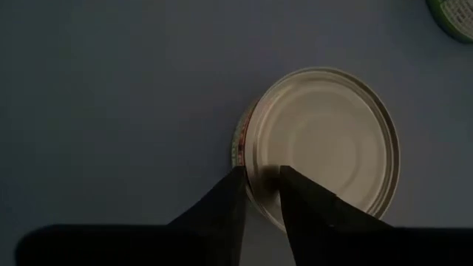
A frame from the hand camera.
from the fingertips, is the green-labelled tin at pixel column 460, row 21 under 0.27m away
yes
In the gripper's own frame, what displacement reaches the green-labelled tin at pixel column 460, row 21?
0.155m to the right, 0.072m up, 0.101m forward
